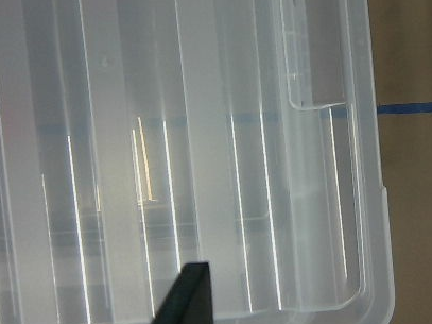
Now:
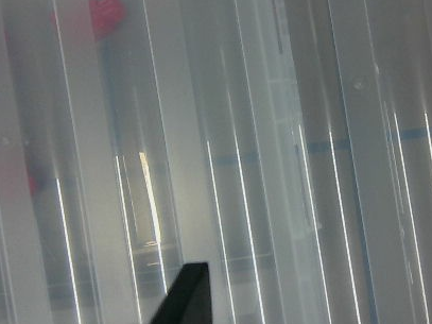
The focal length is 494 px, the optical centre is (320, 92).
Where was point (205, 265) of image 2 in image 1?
on the gripper
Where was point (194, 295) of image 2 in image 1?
on the gripper
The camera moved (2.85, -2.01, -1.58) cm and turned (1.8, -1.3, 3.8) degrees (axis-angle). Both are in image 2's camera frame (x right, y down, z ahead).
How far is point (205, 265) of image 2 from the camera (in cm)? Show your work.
Same point in image 1: it moves with the camera, so can't triangulate
Depth by eye ≈ 14.8 cm
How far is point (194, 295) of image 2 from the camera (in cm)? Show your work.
Same point in image 1: it moves with the camera, so can't triangulate
Depth by eye ≈ 12.8 cm
